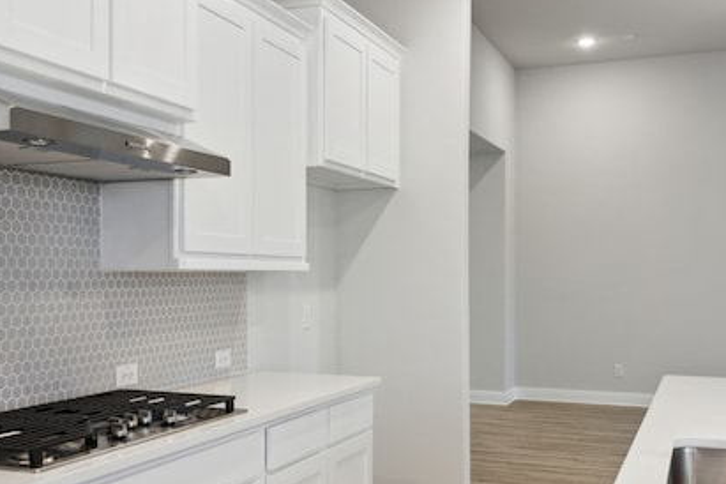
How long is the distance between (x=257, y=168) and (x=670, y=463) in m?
1.75

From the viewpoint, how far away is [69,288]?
2.57 metres

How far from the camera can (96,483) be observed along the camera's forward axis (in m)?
1.84

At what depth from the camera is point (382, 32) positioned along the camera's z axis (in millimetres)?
4085

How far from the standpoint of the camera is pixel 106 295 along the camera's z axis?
8.93 feet

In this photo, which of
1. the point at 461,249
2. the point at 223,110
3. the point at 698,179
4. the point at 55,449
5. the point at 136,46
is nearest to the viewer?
the point at 55,449

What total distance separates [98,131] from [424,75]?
8.65 feet

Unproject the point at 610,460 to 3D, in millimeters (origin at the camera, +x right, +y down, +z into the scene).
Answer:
(1704, 1504, 5676)

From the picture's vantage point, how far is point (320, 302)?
168 inches

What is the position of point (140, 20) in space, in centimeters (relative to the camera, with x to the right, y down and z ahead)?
(-61, -61, 230)

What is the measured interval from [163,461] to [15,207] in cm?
87

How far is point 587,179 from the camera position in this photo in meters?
7.88

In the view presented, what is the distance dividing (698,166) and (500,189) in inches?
69.2

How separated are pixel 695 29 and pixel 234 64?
16.3 ft

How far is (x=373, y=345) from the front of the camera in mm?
4381

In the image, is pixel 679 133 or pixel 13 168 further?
pixel 679 133

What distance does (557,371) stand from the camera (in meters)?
7.96

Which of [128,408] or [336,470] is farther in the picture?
[336,470]

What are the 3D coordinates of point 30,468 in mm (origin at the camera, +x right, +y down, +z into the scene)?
(-703, 481, 1737)

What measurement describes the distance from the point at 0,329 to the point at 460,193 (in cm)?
256

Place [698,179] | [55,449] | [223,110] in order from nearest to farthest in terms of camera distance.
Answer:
1. [55,449]
2. [223,110]
3. [698,179]

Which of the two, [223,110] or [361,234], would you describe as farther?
[361,234]

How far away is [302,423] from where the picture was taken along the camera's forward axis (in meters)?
2.79
